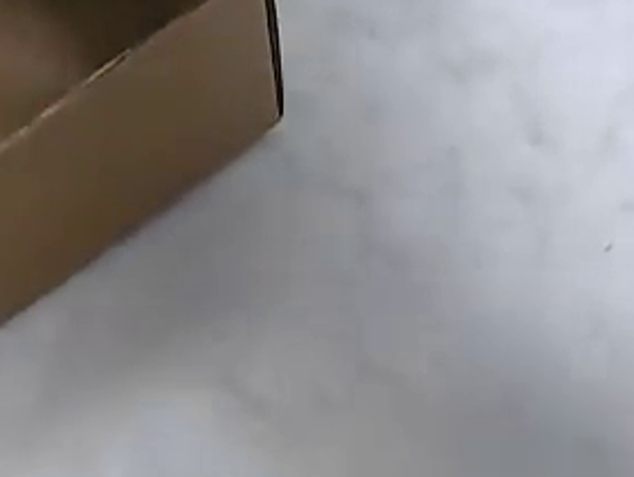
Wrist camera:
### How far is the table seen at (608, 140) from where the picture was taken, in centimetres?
24.8 centimetres

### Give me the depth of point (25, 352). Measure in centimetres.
23.3 centimetres

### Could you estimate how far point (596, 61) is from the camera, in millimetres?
261 millimetres

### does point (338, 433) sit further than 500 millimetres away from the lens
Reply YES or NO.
NO

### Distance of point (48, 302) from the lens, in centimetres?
24.0 centimetres

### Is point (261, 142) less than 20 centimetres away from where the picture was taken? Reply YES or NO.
NO

